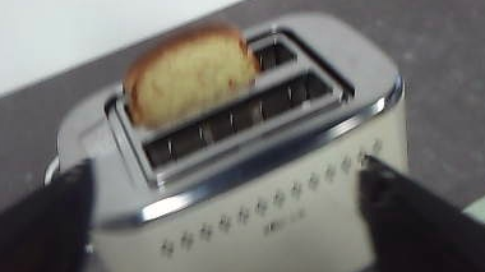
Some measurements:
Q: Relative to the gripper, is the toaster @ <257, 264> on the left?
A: no
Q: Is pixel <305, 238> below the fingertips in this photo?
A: yes
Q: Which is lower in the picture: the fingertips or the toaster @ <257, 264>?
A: the toaster @ <257, 264>
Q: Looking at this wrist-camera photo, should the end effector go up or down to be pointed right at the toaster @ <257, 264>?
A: down
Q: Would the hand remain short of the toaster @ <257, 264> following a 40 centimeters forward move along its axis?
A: no
